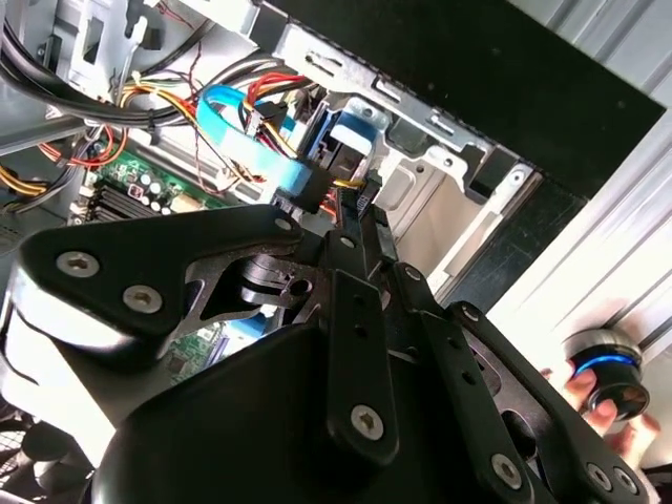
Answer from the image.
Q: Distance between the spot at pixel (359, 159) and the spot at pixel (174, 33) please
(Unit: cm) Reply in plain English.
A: The distance from the spot at pixel (359, 159) to the spot at pixel (174, 33) is 21.5 centimeters.
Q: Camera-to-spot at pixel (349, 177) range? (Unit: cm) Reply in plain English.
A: Relative to the camera, the spot at pixel (349, 177) sits at a depth of 17.1 centimeters.
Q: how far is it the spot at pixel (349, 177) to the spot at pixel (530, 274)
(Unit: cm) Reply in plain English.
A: As the crow flies, the spot at pixel (349, 177) to the spot at pixel (530, 274) is 25.3 centimeters.
